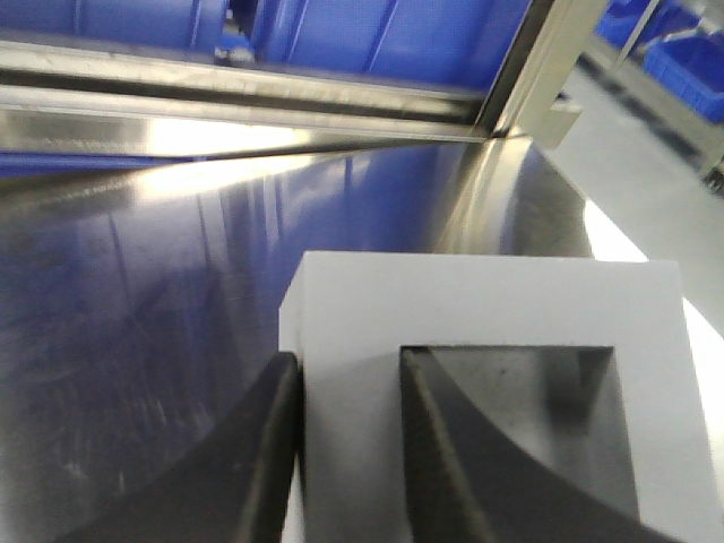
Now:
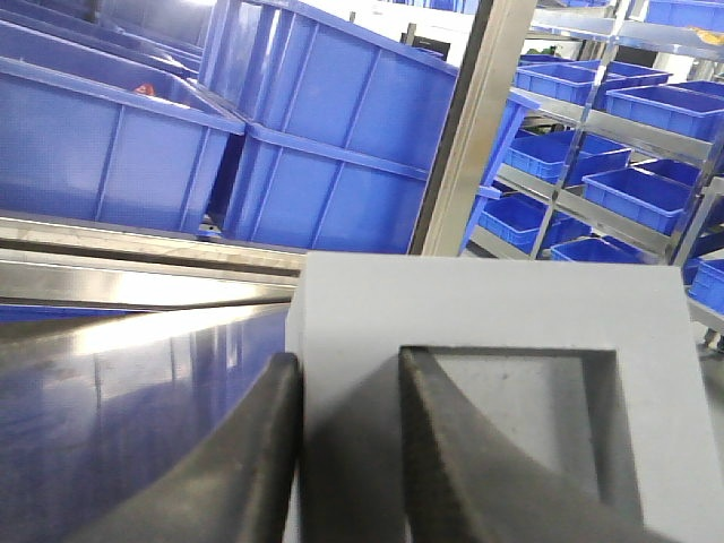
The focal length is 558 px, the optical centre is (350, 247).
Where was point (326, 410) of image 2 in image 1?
moved
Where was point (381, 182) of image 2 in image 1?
out of view
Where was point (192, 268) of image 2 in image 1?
[210, 104]
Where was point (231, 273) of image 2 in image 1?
[261, 110]
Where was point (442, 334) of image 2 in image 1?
moved
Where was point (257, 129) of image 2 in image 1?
out of view
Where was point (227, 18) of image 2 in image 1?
out of view
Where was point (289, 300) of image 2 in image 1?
[336, 146]
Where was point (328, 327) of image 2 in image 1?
moved
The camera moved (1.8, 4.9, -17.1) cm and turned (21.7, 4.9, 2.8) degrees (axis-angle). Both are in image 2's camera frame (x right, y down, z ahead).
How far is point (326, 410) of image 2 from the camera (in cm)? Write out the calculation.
Match in image 1: it moved, so can't triangulate
Depth ≈ 11.4 cm
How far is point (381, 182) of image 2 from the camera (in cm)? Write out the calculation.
Match in image 1: out of view, so can't triangulate
Depth ≈ 85.1 cm
